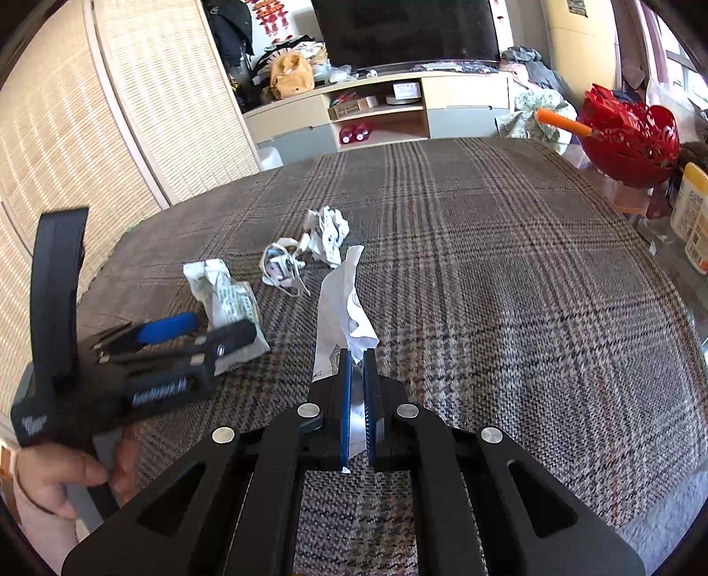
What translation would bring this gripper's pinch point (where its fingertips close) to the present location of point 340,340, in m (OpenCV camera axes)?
(-0.008, -0.011, 0.012)

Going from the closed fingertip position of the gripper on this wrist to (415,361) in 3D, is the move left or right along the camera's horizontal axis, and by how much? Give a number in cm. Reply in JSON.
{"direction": "right", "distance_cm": 3.6}

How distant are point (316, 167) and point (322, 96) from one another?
1.096 meters

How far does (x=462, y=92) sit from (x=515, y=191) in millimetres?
1195

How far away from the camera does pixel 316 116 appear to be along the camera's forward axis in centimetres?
122.3

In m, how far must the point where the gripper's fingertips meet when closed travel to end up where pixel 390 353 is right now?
0.041

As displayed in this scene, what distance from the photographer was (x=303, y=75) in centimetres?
110.3

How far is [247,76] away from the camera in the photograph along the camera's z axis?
1.284 m

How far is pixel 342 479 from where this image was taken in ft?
0.387

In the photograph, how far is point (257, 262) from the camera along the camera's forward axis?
0.263 metres

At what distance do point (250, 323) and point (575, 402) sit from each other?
0.685 feet

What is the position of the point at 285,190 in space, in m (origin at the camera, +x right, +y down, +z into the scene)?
(-0.100, -0.148, 0.375)

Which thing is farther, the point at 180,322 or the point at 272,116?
the point at 272,116

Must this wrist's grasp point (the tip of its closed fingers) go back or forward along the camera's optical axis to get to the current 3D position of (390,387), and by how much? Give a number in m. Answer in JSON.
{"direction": "back", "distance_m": 0.042}

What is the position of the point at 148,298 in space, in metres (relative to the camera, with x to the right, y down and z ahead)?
(-0.267, 0.009, 0.282)

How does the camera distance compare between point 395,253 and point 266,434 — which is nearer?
point 266,434

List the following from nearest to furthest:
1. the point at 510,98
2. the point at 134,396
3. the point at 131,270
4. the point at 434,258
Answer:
the point at 134,396
the point at 434,258
the point at 131,270
the point at 510,98

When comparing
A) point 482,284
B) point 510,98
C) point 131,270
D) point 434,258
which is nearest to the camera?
point 482,284

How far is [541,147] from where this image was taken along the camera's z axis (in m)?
0.322

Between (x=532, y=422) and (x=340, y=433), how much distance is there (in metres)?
0.113

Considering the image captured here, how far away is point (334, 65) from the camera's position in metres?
1.240

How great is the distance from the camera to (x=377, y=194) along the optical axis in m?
0.301

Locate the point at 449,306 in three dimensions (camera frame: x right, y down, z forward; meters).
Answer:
(0.065, 0.010, 0.176)

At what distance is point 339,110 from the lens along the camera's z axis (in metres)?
1.227

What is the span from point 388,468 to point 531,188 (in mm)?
319

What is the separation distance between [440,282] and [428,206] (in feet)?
0.352

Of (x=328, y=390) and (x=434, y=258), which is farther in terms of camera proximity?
(x=434, y=258)
